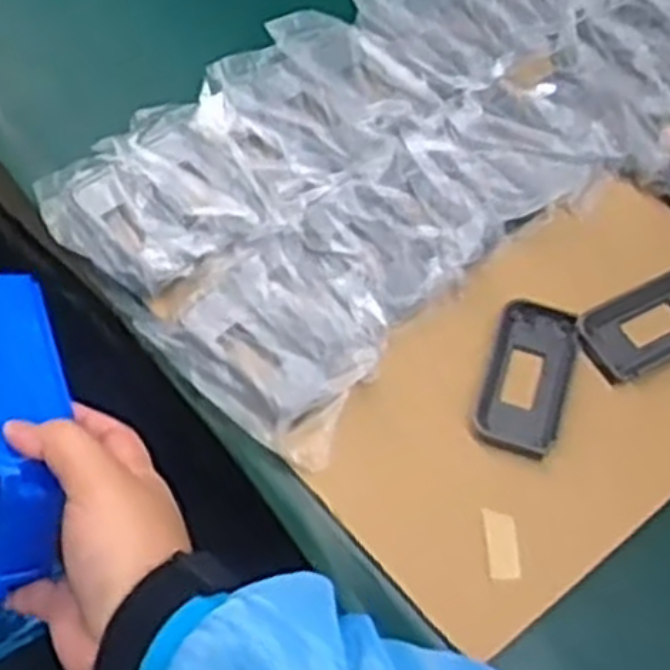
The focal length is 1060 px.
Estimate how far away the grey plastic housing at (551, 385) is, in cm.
47.9
